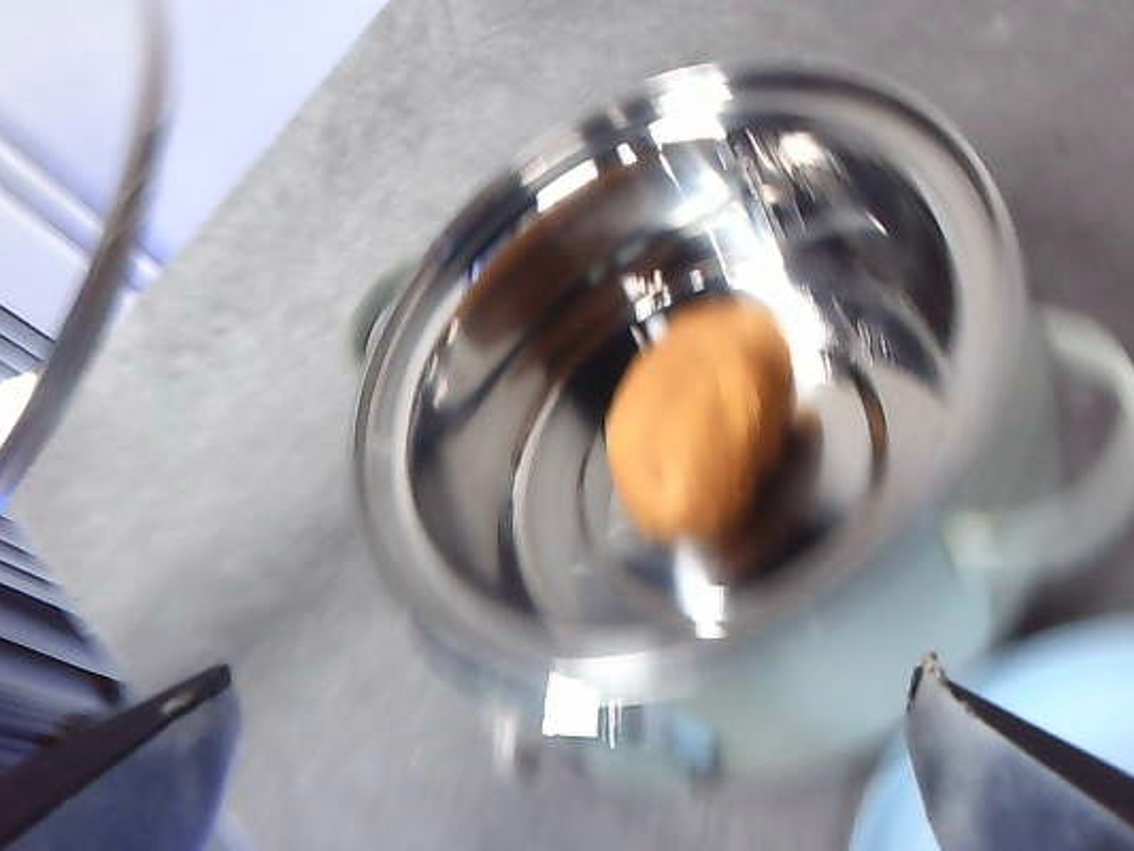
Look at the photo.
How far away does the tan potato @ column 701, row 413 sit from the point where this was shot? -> 0.344 meters
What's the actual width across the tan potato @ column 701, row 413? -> 0.068 meters
